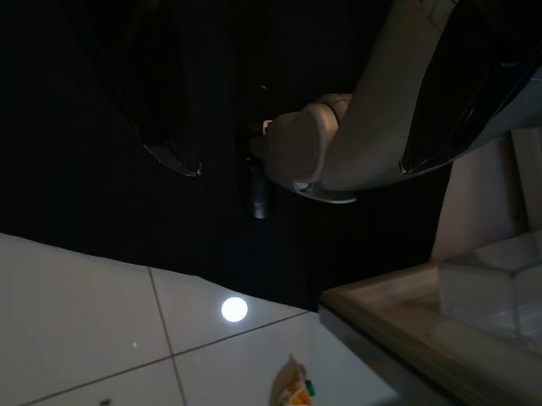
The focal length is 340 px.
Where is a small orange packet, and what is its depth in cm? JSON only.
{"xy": [292, 392], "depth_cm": 65.4}
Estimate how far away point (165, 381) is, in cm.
65.5
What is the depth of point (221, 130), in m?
0.649
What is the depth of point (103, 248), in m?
0.625
